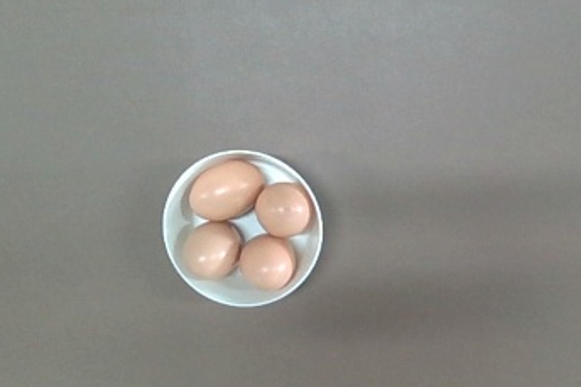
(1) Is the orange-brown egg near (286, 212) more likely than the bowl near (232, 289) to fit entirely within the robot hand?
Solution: yes
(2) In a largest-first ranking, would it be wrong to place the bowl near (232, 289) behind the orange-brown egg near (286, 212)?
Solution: yes
